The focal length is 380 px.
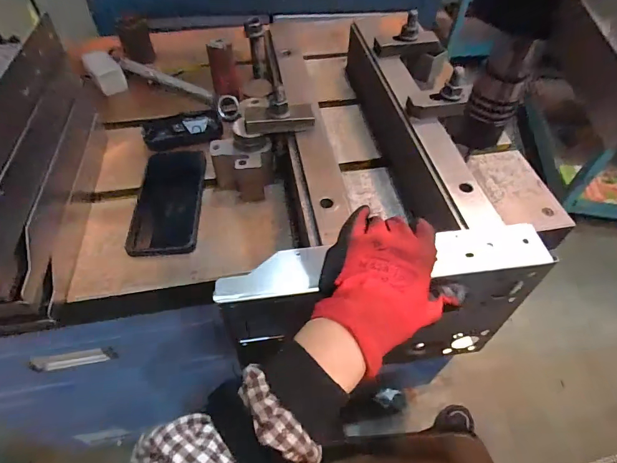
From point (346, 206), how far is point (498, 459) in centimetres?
109.7

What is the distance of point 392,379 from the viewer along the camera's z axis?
104.8 cm

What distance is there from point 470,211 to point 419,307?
5.55 inches

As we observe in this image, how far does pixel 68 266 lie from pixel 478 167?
0.54m

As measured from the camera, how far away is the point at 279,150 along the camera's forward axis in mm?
476

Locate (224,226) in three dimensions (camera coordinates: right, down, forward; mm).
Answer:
(-103, -6, 464)

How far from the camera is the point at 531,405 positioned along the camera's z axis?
1.11 m

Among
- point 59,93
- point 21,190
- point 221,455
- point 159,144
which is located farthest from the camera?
point 159,144

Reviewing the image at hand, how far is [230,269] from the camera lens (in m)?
0.44

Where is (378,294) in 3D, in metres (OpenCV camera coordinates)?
(0.053, 0.047, 0.283)

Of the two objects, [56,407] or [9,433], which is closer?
[9,433]

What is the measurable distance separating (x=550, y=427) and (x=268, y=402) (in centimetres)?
119.3

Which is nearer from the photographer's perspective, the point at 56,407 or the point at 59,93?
the point at 59,93

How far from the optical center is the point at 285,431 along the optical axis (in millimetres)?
226

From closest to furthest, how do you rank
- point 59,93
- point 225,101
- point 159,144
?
point 59,93 → point 159,144 → point 225,101

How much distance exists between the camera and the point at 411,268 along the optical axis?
299 millimetres

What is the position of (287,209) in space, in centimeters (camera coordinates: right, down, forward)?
(-2.7, -2.9, 48.6)

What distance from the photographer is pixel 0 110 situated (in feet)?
1.09

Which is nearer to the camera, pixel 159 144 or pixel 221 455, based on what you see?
pixel 221 455

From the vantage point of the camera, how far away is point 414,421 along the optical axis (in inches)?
41.05

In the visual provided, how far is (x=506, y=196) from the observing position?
0.50m

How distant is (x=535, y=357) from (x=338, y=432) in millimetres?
883

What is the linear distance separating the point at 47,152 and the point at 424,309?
0.41m
